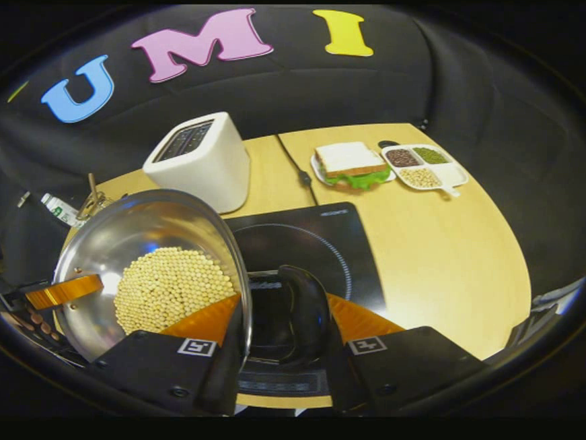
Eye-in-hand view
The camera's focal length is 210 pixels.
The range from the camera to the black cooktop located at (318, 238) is 237 millimeters.
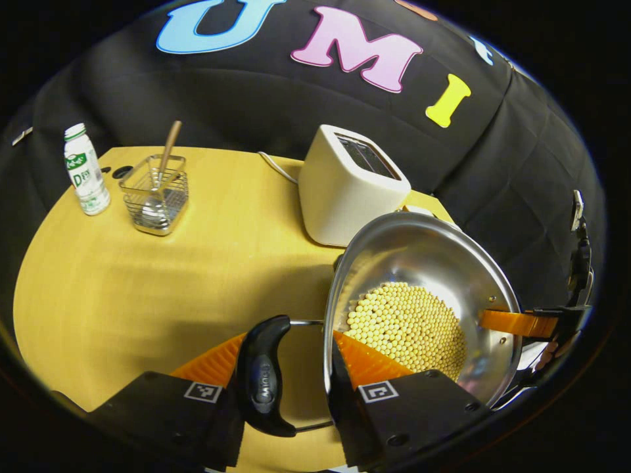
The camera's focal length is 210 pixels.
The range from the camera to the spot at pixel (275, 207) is 421 millimeters.
